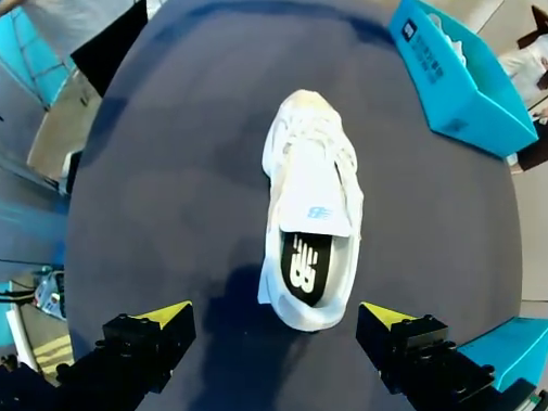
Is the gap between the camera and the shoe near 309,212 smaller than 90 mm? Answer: No.
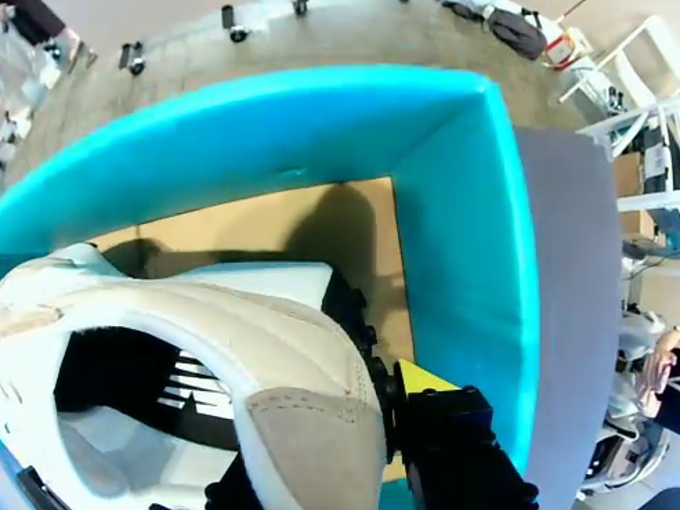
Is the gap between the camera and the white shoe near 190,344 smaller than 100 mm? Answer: Yes.
